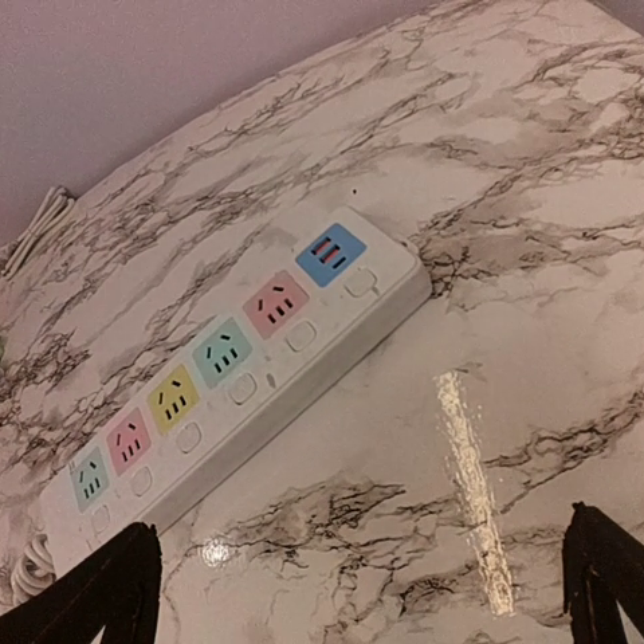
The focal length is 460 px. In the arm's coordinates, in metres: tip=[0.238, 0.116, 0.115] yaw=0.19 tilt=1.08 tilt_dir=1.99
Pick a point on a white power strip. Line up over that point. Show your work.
White power strip: at (322, 287)
Where the gripper would land: (455, 564)
Error right in the picture: about -0.051 m
Error up in the picture: about 0.143 m
Picture right, in the arm's axes = (cos(yaw), sin(yaw)) = (cos(0.19), sin(0.19)) = (0.982, 0.189)
Picture up, in the arm's axes = (-sin(yaw), cos(yaw)) = (-0.189, 0.982)
Move = error right * picture right + error up * picture up = -0.051 * (0.982, 0.189) + 0.143 * (-0.189, 0.982) = (-0.077, 0.131) m
New position = tip + move = (0.238, 0.116) + (-0.077, 0.131) = (0.161, 0.247) m
Distance to move = sqrt((-0.077)^2 + 0.131^2) = 0.152 m
Lined up before moving (within 0.02 m)? 0.152 >= 0.02, so no
